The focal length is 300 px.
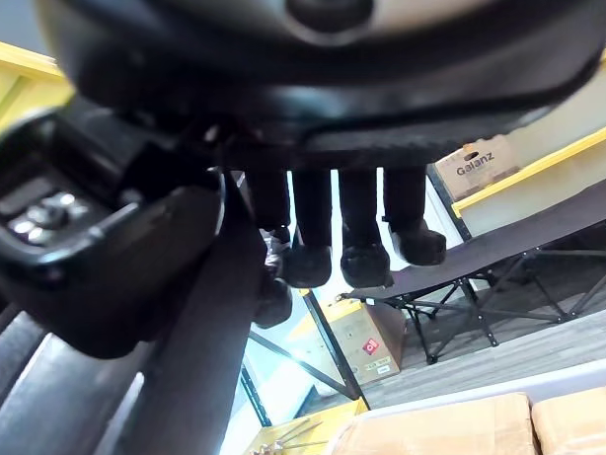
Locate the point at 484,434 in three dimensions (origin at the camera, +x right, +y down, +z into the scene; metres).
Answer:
(0.171, 0.196, 0.272)

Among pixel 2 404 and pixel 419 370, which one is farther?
pixel 419 370

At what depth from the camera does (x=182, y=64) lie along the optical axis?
0.047 metres

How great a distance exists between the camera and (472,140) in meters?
0.062

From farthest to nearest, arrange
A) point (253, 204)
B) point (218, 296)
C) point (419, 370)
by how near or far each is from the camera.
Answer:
point (419, 370) → point (253, 204) → point (218, 296)

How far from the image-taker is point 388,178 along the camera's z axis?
0.100 m

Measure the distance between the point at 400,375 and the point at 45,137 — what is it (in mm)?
1773

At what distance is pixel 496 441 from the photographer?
258 millimetres

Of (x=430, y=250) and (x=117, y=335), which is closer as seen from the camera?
(x=117, y=335)

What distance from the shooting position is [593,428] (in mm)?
222

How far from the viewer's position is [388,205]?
10.6cm

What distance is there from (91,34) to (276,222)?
2.69 inches

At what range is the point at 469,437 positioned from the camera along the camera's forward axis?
27.7 centimetres

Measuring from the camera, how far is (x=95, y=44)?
0.151 feet

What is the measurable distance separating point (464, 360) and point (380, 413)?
1242 millimetres

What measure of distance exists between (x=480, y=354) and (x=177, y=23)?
65.94 inches

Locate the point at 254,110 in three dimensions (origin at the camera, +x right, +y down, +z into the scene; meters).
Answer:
(-0.008, -0.020, 0.053)

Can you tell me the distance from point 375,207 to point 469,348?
166.4 cm

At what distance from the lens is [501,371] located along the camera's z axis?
117.8cm

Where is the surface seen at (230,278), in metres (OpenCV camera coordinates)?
(-0.016, 0.012, 0.068)

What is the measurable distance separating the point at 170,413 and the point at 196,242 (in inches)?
1.24

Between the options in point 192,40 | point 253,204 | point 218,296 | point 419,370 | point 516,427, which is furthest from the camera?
point 419,370

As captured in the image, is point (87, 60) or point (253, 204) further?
point (253, 204)
